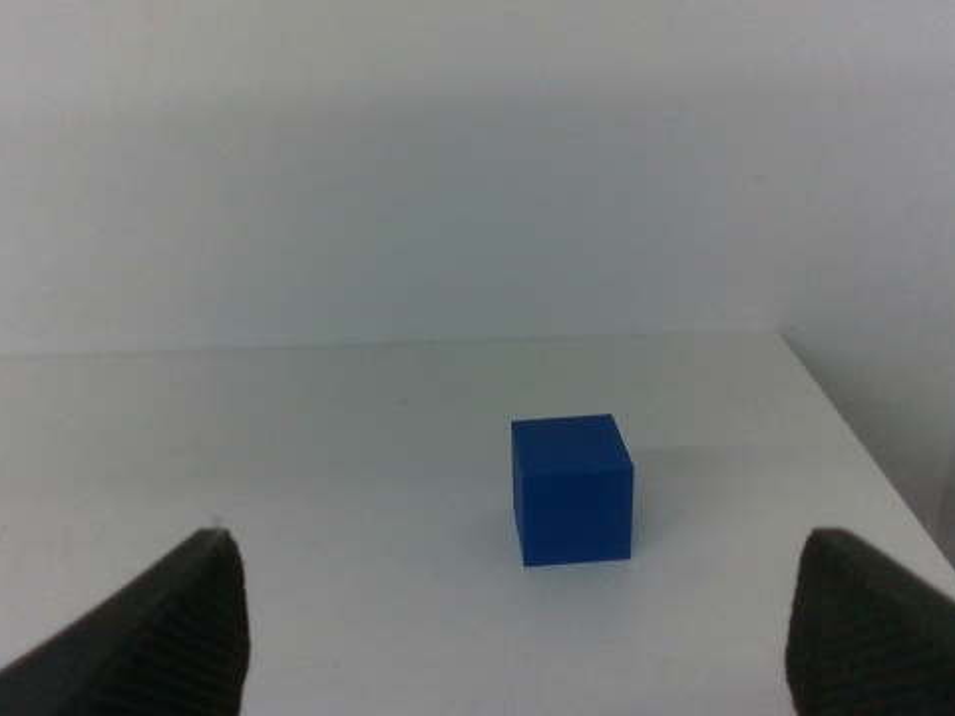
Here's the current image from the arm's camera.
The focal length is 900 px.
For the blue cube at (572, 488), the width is 2.1 inches.
